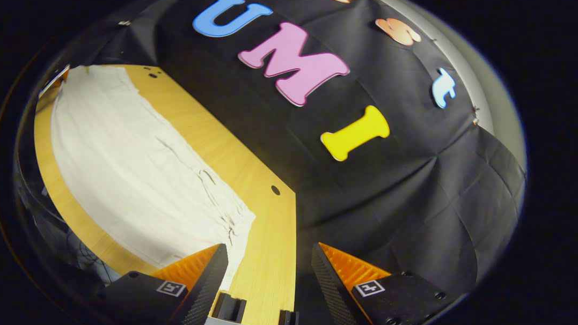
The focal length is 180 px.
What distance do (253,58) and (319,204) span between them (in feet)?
2.919

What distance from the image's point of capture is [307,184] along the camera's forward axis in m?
0.889

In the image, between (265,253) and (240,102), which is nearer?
(265,253)

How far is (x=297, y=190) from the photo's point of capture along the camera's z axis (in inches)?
36.25

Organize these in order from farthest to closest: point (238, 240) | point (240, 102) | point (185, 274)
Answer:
point (240, 102), point (238, 240), point (185, 274)

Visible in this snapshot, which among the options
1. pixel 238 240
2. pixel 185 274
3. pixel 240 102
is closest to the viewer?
pixel 185 274

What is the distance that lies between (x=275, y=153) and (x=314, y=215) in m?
0.454

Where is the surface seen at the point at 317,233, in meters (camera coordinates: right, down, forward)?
(0.173, 0.457, 0.905)

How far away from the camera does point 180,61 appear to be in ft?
1.866

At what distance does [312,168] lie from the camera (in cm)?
83.6

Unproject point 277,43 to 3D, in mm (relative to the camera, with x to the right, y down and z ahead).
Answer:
(-29, -555, 539)

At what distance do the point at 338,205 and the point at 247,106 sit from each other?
75.9 cm

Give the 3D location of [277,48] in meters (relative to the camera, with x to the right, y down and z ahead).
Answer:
(-0.031, -0.530, 0.555)

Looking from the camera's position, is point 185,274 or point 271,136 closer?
point 185,274

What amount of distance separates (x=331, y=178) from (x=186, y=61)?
0.982 m

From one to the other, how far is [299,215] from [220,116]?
2.399ft

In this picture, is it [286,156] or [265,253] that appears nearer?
[265,253]

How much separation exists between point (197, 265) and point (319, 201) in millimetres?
884

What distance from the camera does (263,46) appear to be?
549mm

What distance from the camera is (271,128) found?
0.758 meters

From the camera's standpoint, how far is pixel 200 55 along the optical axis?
562 mm

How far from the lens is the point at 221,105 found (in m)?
0.712

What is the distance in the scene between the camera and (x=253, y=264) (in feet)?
1.098
